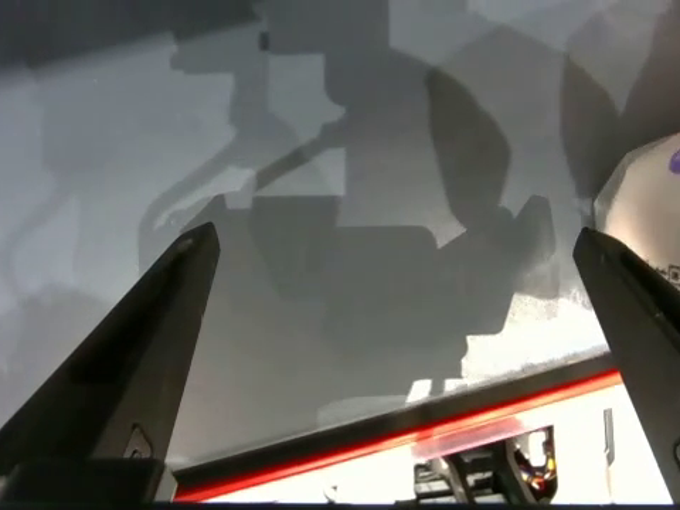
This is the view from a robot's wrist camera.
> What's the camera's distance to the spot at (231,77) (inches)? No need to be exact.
6 inches
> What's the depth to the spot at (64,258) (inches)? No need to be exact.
6 inches
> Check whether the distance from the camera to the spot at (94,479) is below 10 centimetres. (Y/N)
Y
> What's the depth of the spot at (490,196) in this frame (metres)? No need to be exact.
0.16 metres
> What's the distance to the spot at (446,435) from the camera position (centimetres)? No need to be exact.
16 centimetres
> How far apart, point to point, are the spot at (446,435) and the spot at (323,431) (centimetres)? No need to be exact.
4 centimetres
